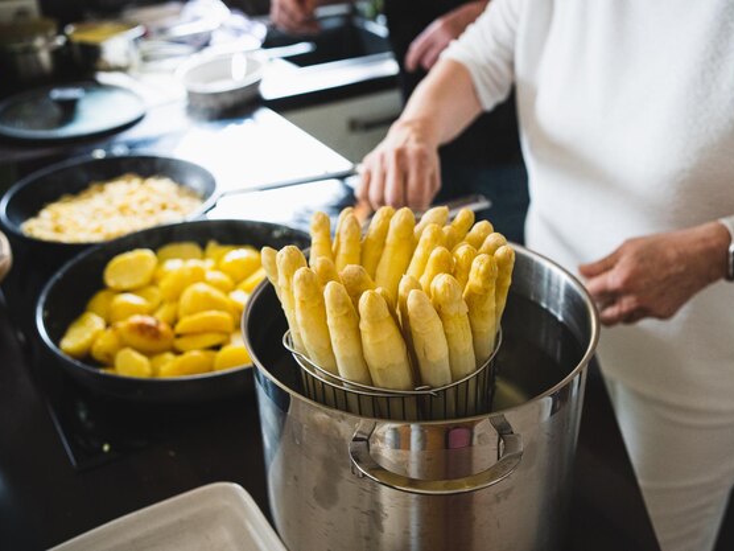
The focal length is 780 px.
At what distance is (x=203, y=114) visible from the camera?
1.86 m

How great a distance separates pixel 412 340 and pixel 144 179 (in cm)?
102

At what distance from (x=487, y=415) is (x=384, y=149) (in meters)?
0.58

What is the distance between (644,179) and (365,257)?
19.5 inches

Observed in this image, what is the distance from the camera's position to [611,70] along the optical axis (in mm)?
1021

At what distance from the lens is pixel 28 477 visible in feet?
2.63

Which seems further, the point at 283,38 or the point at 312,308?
the point at 283,38

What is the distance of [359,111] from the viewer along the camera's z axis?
7.03ft

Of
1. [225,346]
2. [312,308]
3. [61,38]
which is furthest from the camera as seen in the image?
[61,38]

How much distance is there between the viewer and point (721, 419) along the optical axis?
1.07 meters

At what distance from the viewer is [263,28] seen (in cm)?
235

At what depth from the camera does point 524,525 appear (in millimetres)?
612

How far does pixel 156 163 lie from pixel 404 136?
1.98 ft

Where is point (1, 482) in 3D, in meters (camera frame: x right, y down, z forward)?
(-0.37, 0.21, 0.80)

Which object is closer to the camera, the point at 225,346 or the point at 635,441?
the point at 225,346

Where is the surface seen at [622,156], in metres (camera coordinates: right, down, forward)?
(0.34, -0.16, 1.03)

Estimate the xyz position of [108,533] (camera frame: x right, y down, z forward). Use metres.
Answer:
(-0.22, 0.22, 0.67)

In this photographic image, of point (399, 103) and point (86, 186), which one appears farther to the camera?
point (399, 103)

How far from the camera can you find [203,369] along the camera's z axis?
88 cm

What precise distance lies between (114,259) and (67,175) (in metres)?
0.46

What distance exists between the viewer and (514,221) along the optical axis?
6.24 ft

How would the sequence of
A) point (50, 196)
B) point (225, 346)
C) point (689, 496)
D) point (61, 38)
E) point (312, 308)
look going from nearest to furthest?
point (312, 308) → point (225, 346) → point (689, 496) → point (50, 196) → point (61, 38)

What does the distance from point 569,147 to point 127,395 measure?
695 millimetres
